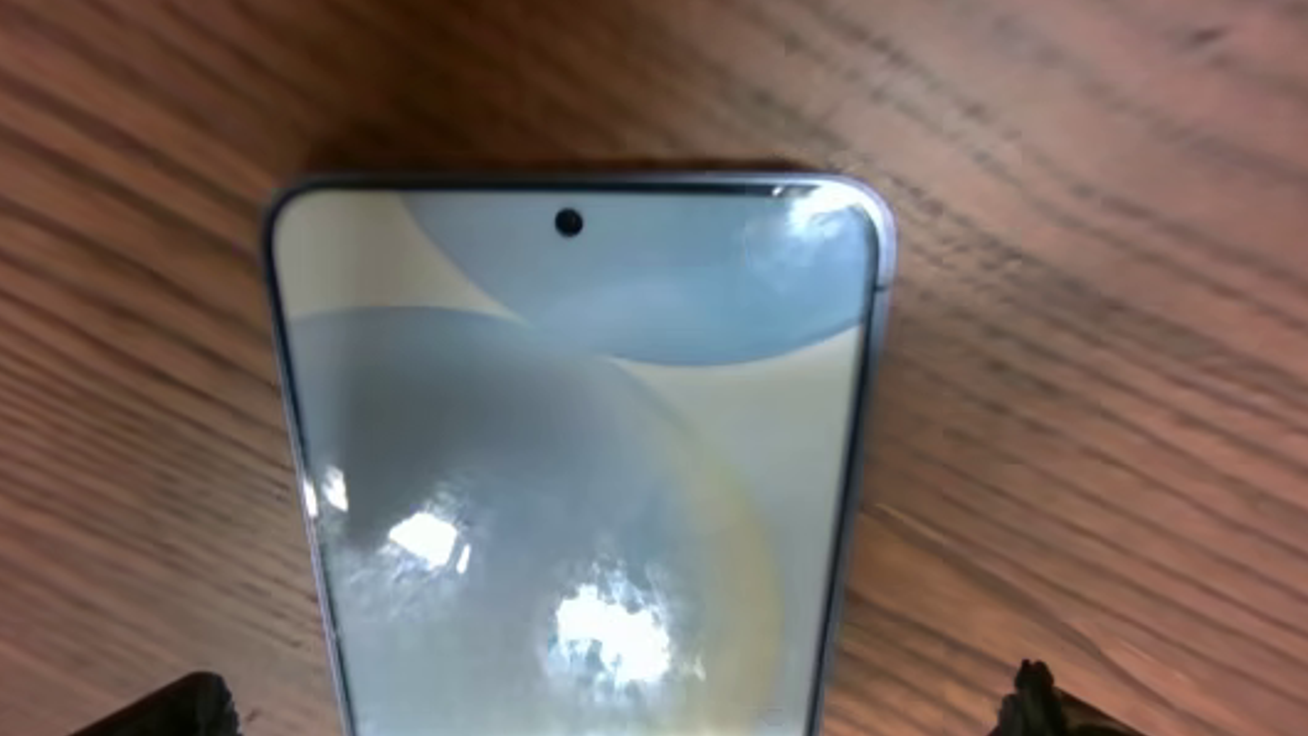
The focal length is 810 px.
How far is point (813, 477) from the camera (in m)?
0.115
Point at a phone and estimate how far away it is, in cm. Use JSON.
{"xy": [573, 347], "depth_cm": 10.6}
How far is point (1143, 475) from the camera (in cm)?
11.7
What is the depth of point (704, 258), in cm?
10.1
